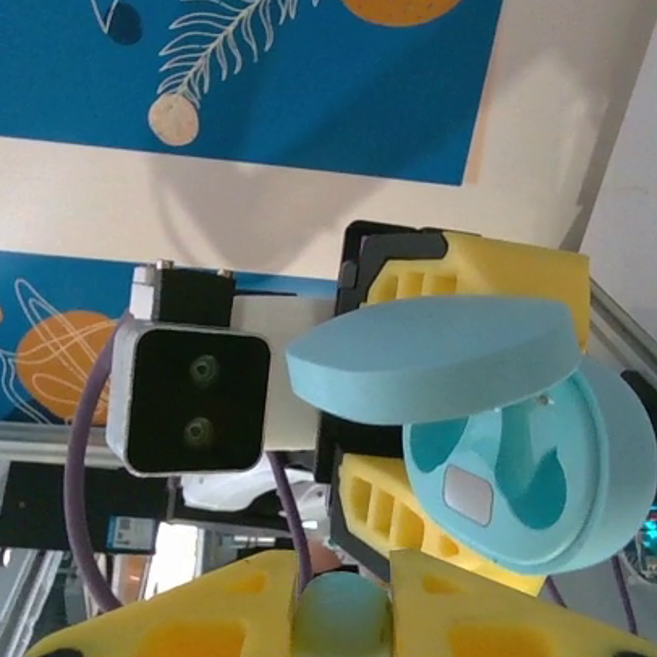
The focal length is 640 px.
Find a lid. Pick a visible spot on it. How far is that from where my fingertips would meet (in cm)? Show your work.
Where the fingertips would meet: at (345, 580), depth ≈ 9.4 cm
Lid: at (428, 360), depth ≈ 8.6 cm
Ahead = object depth - fingertip depth = 8.6 - 9.4 = -0.8 cm
Right of the fingertips ≈ 1.1 cm
Down from the fingertips ≈ -3.3 cm
Total distance = √(ahead² + right² + down²) = √((-0.8)² + 1.1² + (-3.3)²) = 3.6 cm
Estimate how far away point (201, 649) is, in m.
0.071
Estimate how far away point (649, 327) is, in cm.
54.6
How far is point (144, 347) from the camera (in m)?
0.169
